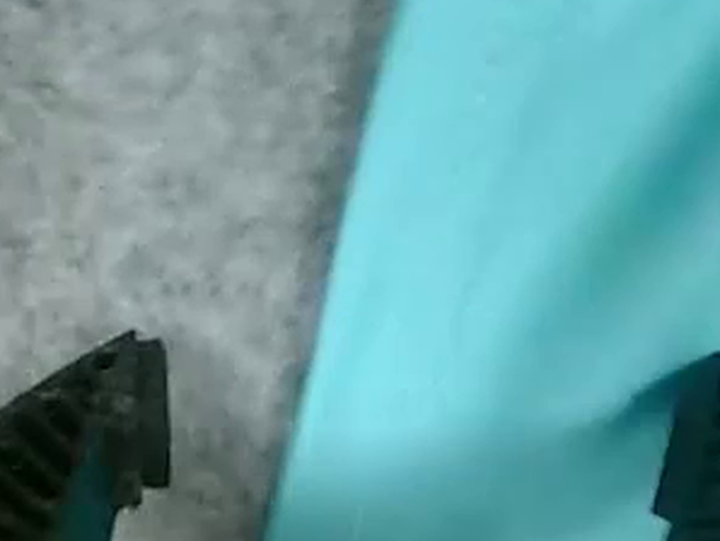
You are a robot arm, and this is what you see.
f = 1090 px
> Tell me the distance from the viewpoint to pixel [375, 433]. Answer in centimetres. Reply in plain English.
The camera is 13.3 cm from pixel [375, 433].
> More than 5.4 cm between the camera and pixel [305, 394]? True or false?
True
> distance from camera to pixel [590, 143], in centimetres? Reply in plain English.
It's 11.4 cm away.
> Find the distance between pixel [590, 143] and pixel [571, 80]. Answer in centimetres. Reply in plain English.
0.7 cm
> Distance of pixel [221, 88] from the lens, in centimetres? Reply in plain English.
That's 11.1 cm.
